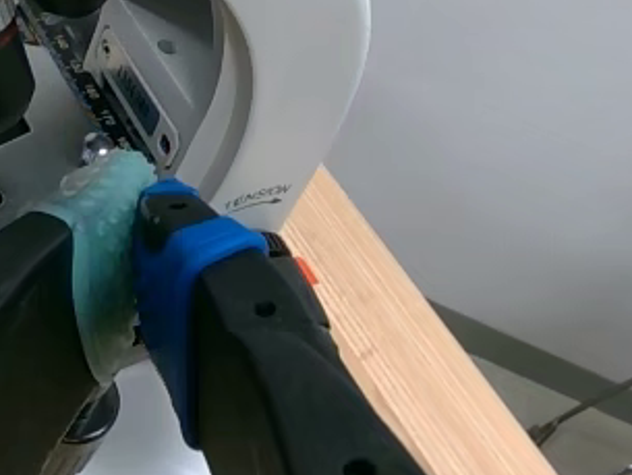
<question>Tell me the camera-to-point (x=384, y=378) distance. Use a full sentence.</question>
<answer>The distance between the lens and point (x=384, y=378) is 45.9 cm.</answer>
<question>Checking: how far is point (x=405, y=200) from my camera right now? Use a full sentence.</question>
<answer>Point (x=405, y=200) has a depth from the camera of 133.4 cm.</answer>
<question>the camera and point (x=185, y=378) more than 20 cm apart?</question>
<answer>no</answer>
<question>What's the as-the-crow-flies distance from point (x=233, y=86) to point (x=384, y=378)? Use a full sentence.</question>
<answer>A straight line from point (x=233, y=86) to point (x=384, y=378) would be 28.6 cm long.</answer>
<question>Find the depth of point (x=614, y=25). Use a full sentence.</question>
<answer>From the lens, point (x=614, y=25) is about 110.6 cm away.</answer>
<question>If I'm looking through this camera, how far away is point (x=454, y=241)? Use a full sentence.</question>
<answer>Along the camera's viewing axis, point (x=454, y=241) is 139.3 cm out.</answer>
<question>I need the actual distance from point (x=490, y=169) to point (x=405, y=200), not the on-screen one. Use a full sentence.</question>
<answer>The direct distance between point (x=490, y=169) and point (x=405, y=200) works out to 14.0 cm.</answer>
